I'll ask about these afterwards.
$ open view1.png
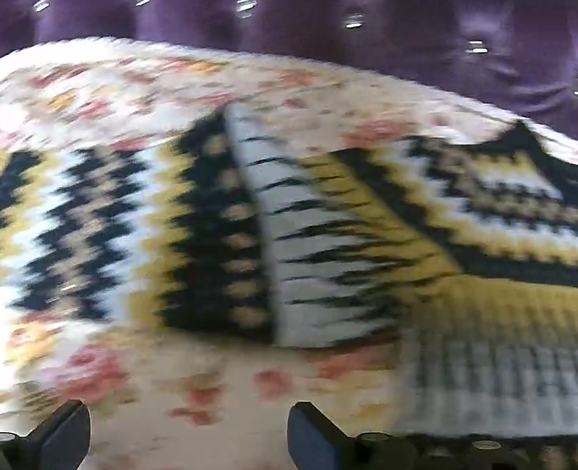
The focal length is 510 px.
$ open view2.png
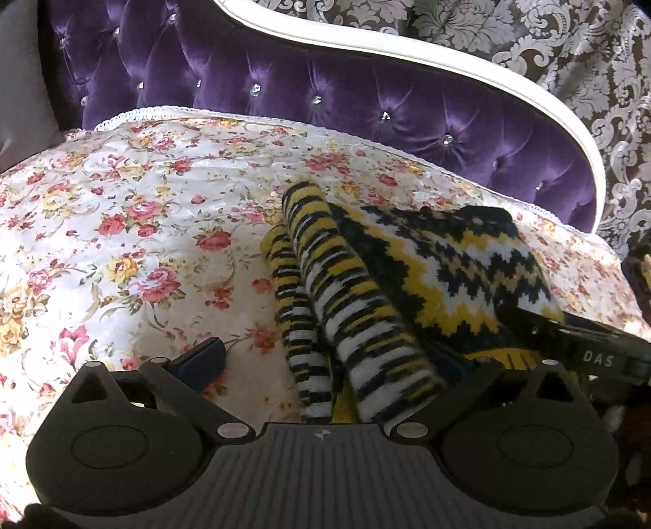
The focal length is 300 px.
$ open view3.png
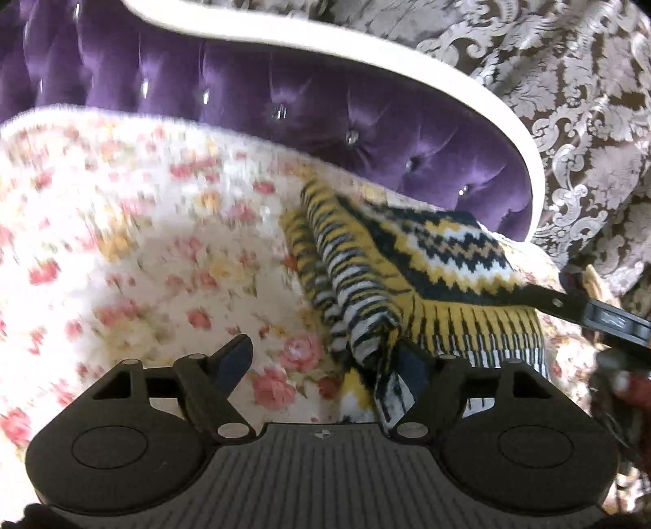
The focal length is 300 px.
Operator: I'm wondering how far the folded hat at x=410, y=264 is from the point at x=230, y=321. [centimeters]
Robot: about 11.8 cm
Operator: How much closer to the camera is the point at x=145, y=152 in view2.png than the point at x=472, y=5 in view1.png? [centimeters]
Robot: 8.0 cm
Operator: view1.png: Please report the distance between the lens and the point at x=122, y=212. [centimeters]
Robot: about 22.5 cm
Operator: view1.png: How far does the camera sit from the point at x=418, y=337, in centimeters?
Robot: about 18.2 cm
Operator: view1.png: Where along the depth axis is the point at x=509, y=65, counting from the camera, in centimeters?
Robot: about 35.1 cm
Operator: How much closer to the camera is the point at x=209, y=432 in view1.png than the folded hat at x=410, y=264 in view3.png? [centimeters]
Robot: 4.2 cm
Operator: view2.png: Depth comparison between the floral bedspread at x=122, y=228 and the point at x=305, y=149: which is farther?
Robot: the point at x=305, y=149
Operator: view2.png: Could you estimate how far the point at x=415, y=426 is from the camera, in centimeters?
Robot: about 6.1 cm
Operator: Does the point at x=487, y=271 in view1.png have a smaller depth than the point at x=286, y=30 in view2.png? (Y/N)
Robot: Y
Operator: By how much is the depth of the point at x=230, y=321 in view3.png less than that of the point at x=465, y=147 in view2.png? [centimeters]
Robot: 19.3 cm
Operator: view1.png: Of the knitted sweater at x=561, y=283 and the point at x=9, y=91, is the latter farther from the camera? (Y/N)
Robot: Y
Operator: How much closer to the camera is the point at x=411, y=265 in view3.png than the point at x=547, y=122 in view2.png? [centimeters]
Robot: 13.3 cm
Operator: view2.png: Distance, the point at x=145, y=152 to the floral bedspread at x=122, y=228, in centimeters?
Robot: about 12.7 cm
